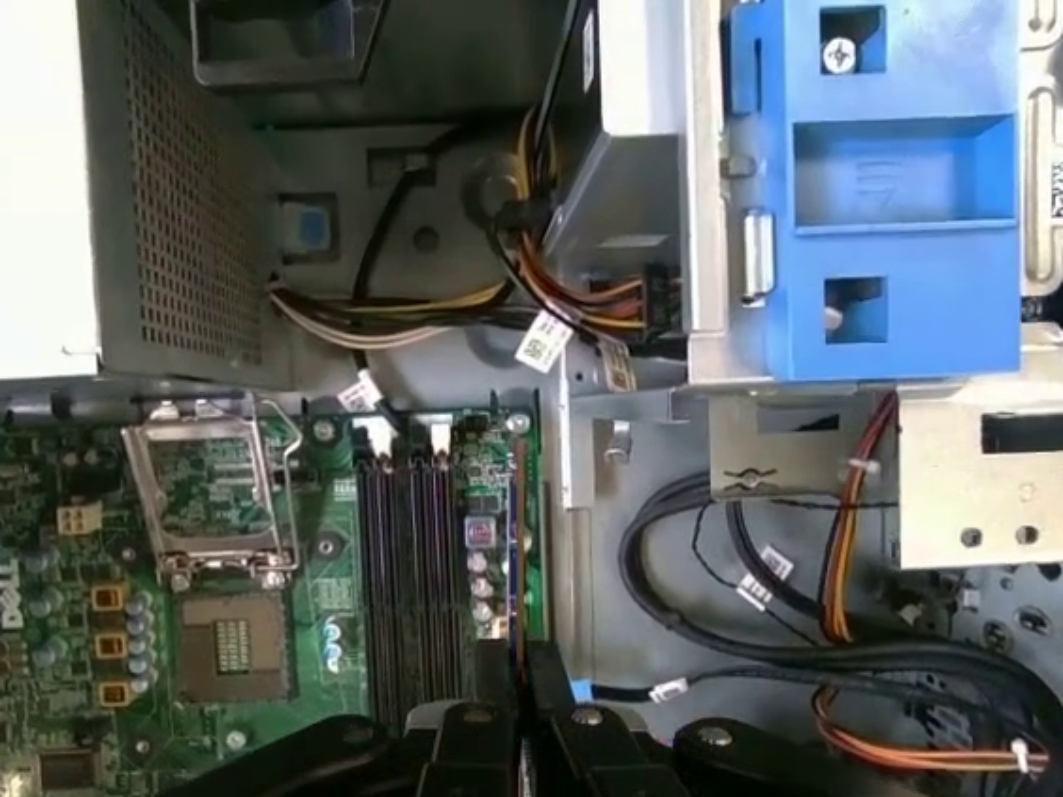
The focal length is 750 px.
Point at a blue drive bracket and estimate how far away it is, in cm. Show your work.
Pixel: (871, 117)
Opposite edges: (730, 190), (1016, 190)
Size in the image = 1016 - 730 = 286 px
Physical size ≈ 4.6 cm
Depth = focal length × physical size / size in the image = 750 × 4.6 / 286 = 12.1 cm
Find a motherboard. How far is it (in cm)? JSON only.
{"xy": [93, 649], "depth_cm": 28.2}
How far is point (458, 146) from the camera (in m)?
0.28
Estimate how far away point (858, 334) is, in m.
0.13
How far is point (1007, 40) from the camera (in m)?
0.12
